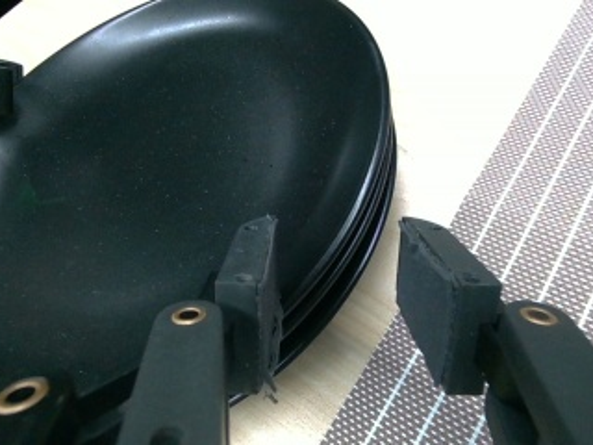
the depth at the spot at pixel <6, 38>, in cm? 39.0 cm
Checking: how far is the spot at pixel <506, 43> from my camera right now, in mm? 193 mm
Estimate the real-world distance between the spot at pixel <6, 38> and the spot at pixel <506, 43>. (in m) 0.439 m
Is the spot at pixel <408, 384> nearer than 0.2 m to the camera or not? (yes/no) Yes
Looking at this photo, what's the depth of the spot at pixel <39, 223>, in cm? 19.6 cm
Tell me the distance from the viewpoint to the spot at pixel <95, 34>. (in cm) 22.2 cm
